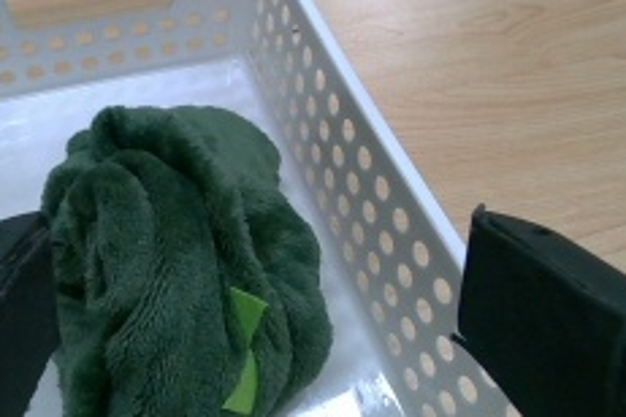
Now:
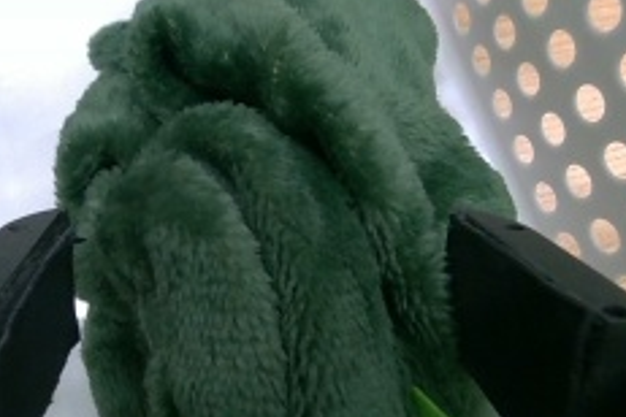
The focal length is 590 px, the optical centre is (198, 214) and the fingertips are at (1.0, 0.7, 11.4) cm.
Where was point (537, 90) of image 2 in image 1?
[348, 210]
